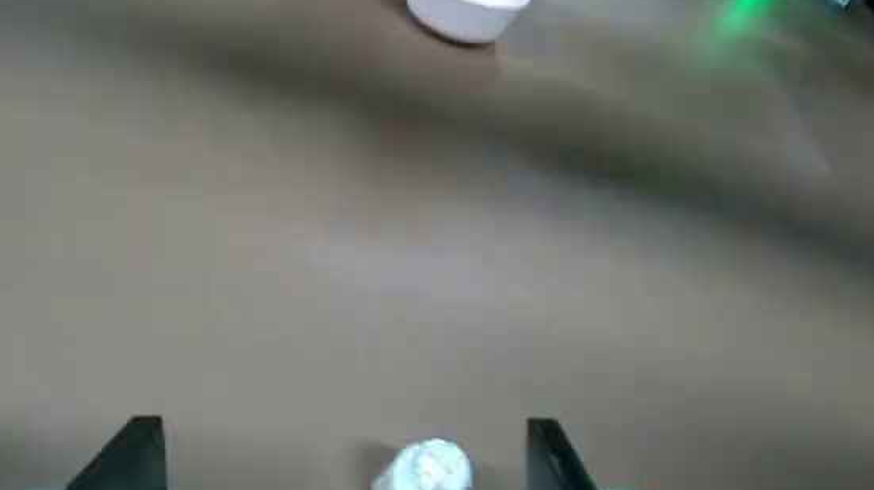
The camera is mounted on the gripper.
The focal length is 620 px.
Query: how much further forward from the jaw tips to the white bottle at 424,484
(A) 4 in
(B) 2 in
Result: A
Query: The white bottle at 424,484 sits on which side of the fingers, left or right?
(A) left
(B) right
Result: B
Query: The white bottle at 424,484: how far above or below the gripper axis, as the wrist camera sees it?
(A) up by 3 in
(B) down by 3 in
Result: B
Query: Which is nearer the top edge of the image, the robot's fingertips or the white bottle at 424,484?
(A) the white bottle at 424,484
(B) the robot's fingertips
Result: B
